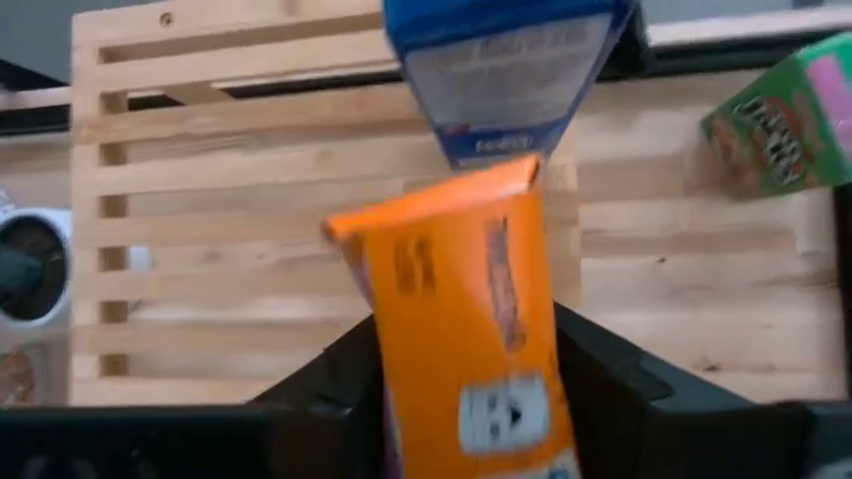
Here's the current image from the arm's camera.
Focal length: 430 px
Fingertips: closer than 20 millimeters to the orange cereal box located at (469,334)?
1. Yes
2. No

2

